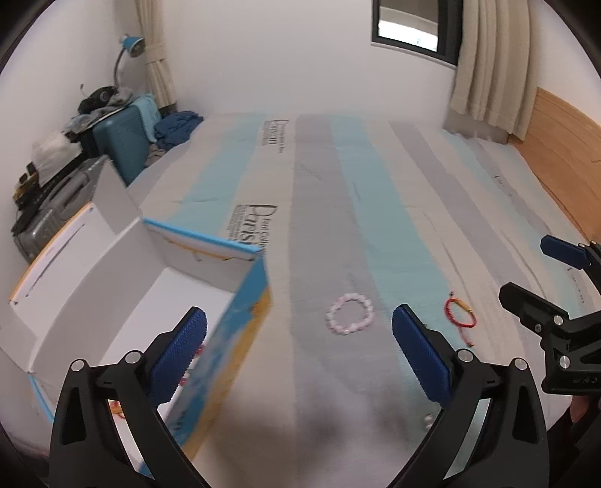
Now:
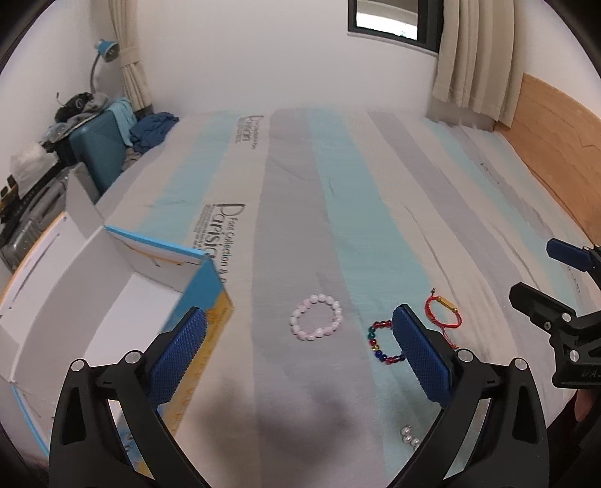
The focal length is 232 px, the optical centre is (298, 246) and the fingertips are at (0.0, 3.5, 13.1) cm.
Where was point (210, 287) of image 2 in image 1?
[257, 283]
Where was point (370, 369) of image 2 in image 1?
[397, 362]
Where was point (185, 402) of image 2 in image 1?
[224, 393]
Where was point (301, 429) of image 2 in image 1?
[334, 417]
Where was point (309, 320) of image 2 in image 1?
[344, 316]
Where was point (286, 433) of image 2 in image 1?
[322, 421]
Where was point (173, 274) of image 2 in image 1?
[215, 269]
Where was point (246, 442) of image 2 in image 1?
[283, 430]
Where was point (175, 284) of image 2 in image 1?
[215, 279]
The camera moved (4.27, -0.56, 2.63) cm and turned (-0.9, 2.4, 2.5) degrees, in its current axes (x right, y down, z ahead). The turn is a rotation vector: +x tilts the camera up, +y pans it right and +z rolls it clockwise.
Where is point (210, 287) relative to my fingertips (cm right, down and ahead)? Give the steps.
Match in image 1: (257, 283)
Lens distortion: too large to triangulate
Depth by eye ≈ 24.4 cm
Right of the camera ≈ -9.9 cm
Down from the camera ≈ 4.6 cm
Offset = (right, down, depth) − fingertips = (-9.9, 4.6, 24.4) − (0.0, 3.5, 13.1) = (-9.9, 1.1, 11.3) cm
If I closed now, would that point be between the fingertips? no
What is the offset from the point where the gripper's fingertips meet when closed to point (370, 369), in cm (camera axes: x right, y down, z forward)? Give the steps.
Match in image 1: (397, 362)
Lens distortion: too large to triangulate
Depth by eye ≈ 25.9 cm
Right of the camera ≈ 9.3 cm
Down from the camera ≈ 16.0 cm
Offset = (right, down, depth) − fingertips = (9.3, 16.0, 25.9) − (0.0, 3.5, 13.1) = (9.3, 12.5, 12.8) cm
If I closed now, would that point be between the fingertips? no
